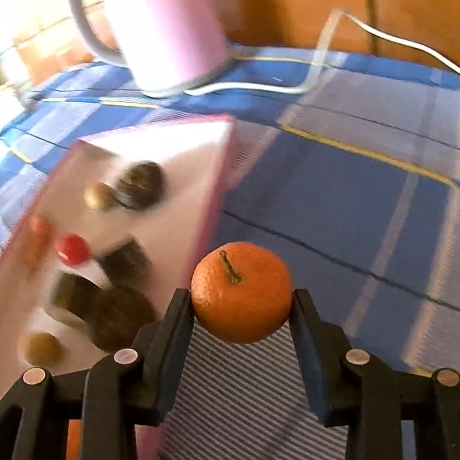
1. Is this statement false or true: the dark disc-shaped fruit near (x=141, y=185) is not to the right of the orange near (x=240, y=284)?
true
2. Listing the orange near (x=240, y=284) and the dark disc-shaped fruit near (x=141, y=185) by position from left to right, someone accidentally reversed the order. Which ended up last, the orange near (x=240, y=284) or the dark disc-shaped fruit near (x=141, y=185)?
the dark disc-shaped fruit
